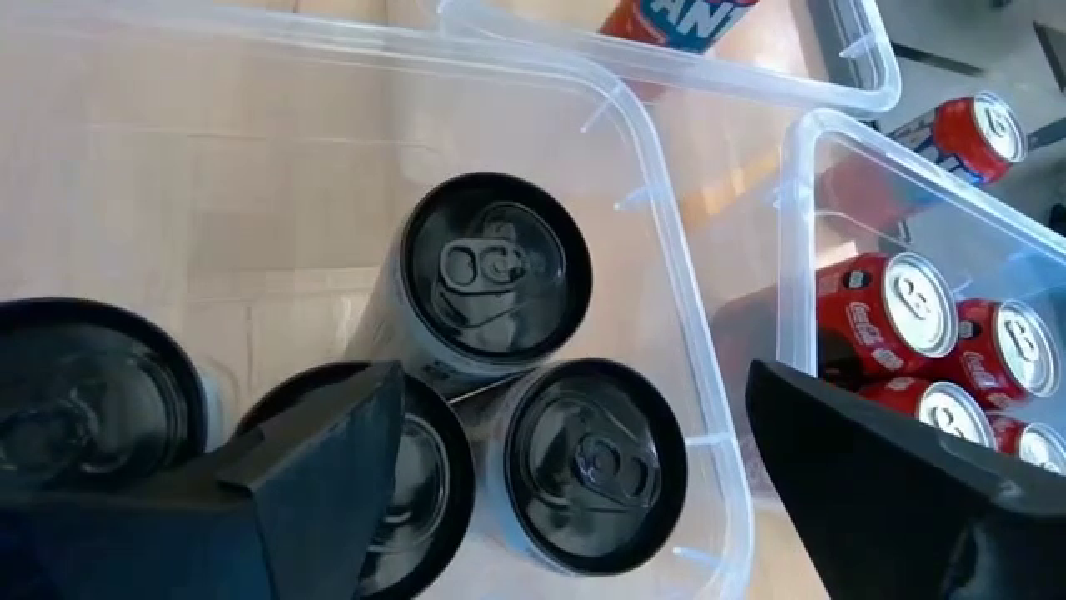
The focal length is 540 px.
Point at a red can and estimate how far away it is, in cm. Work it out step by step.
Location: (886, 307)
Endpoints: (864, 254), (896, 374)
Size in the image = √((896 - 864)² + (374 - 254)²) = 124 px
Real size ≈ 6.4 cm
Distance = focal length · real size / size in the image = 540 · 6.4 / 124 = 27.9 cm
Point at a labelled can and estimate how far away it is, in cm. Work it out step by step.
Location: (483, 289)
Endpoints: (391, 250), (575, 328)
Size in the image = √((575 - 391)² + (328 - 250)²) = 200 px
Real size ≈ 5.4 cm
Distance = focal length · real size / size in the image = 540 · 5.4 / 200 = 14.6 cm
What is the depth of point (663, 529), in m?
0.142
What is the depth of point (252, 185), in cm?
27.9
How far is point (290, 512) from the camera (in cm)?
6.4
